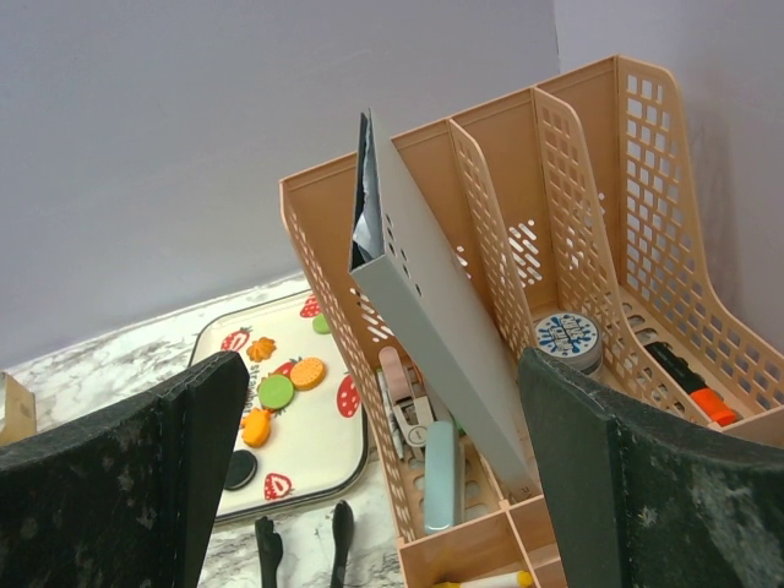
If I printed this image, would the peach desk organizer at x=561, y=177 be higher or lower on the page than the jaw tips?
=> In the image, the peach desk organizer at x=561, y=177 appears higher than the jaw tips.
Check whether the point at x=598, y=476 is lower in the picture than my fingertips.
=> Yes.
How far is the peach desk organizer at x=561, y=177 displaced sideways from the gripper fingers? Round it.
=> Best guess: 16 centimetres right.
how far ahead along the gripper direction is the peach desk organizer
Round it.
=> 28 centimetres from the fingertips.
